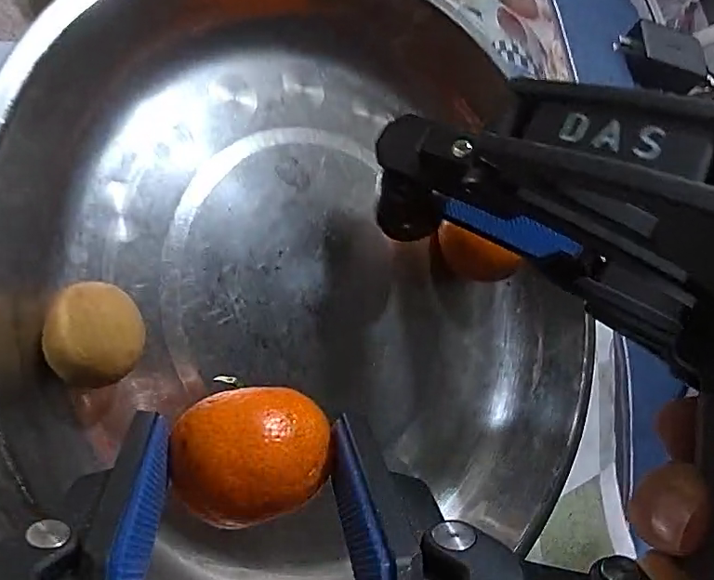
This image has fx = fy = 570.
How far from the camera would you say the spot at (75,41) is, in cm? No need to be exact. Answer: The depth is 12 centimetres.
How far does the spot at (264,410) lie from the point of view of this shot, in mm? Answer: 116 millimetres from the camera.
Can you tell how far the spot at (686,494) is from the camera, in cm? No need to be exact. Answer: Roughly 9 centimetres.
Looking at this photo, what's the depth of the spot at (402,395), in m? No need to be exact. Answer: The spot at (402,395) sits about 0.21 metres away.
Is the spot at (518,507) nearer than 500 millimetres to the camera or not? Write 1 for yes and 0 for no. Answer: 1
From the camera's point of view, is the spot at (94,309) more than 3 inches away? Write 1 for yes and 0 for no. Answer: 1
